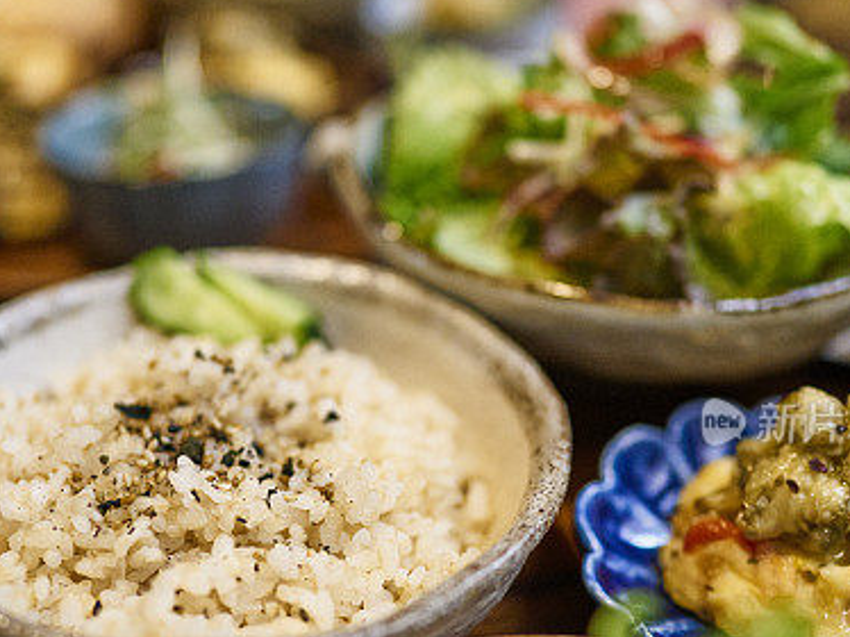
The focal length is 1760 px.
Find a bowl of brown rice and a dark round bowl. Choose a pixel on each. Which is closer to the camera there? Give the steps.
Bowl of brown rice: at (214, 497), depth ≈ 35.5 cm
Dark round bowl: at (169, 201), depth ≈ 49.5 cm
Compare the depths: 35.5 < 49.5
Closer to the camera: bowl of brown rice
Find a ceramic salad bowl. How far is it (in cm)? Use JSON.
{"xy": [639, 319], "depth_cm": 40.6}
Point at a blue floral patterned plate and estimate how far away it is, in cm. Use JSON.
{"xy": [712, 435], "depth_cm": 40.5}
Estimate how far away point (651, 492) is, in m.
0.403
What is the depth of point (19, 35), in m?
0.627
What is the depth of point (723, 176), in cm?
43.5
